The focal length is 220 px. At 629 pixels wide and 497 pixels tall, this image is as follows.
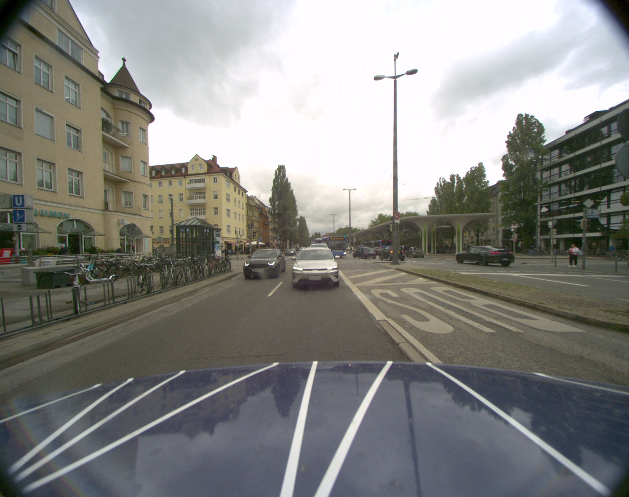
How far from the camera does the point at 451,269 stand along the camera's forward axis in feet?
47.2

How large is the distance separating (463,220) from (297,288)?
39528mm

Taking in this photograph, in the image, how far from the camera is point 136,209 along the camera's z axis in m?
24.3

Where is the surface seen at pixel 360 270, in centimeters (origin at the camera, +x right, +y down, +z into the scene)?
(289, 127, 1437)

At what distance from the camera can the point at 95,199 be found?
795 inches

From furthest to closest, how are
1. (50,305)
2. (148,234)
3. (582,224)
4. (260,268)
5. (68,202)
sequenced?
(148,234) → (68,202) → (582,224) → (260,268) → (50,305)

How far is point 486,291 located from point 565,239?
55954mm

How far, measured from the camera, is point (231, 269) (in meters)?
17.1

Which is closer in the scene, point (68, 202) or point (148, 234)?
point (68, 202)

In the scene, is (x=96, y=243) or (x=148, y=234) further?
(x=148, y=234)

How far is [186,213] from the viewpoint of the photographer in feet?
161

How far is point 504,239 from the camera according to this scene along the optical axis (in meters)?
59.2

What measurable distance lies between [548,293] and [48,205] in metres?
29.8

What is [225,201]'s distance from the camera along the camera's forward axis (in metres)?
48.3

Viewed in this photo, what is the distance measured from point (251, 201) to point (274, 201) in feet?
29.3

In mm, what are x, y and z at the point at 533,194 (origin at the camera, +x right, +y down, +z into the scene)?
(40905, -10561, 41463)

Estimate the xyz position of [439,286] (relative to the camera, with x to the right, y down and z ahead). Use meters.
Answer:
(4.68, 1.34, 8.37)

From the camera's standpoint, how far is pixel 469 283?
8.14 meters

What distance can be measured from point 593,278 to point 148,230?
36252mm

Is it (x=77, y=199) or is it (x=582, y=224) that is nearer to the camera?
(x=582, y=224)

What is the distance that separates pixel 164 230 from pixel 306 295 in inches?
2164

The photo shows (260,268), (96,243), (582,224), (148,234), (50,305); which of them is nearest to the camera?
(50,305)

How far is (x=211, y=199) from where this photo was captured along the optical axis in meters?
47.8
